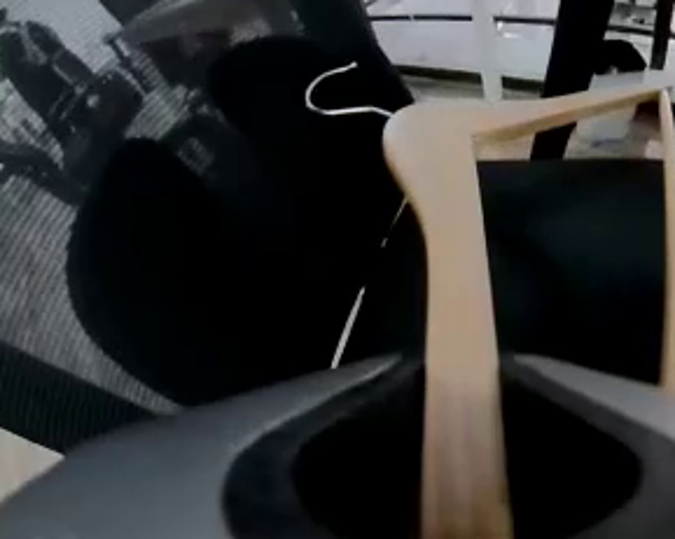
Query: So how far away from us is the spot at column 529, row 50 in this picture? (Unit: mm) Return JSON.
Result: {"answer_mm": 1018}
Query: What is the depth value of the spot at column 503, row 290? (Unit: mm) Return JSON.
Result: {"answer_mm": 334}
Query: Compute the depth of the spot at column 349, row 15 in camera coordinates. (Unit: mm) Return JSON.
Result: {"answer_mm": 298}
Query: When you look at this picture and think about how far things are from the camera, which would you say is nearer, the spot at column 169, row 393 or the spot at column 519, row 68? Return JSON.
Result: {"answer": "spot at column 169, row 393"}
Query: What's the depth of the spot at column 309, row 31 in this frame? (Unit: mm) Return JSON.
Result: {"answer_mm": 283}
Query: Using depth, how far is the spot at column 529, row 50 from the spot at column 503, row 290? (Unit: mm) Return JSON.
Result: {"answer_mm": 1223}
